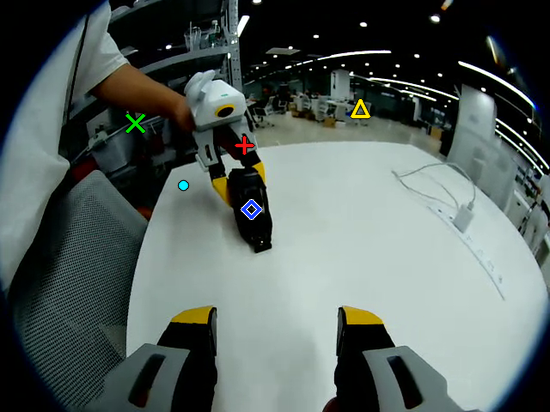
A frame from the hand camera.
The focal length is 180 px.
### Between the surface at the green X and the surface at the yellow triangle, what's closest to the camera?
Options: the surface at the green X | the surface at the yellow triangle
the surface at the green X

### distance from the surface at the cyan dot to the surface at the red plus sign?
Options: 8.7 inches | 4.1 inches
8.7 inches

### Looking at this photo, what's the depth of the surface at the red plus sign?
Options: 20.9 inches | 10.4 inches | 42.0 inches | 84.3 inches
10.4 inches

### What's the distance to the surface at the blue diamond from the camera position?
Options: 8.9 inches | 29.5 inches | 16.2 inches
8.9 inches

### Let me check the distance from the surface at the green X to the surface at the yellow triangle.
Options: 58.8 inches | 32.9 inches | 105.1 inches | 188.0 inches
188.0 inches

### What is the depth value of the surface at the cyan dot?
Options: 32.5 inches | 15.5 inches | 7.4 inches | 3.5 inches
15.5 inches

